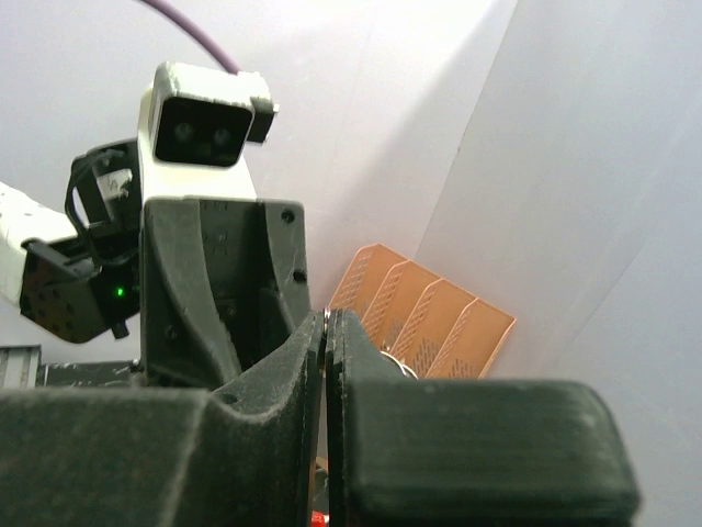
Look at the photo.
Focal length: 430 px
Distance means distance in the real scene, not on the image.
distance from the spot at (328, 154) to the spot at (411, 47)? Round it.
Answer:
10 inches
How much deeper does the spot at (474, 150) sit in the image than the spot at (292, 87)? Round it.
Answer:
8 inches
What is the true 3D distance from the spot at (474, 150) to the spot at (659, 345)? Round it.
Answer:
20 inches
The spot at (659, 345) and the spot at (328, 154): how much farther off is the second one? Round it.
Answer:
7 inches
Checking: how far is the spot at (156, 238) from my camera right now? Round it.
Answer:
7 inches
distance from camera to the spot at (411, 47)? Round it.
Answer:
31 inches
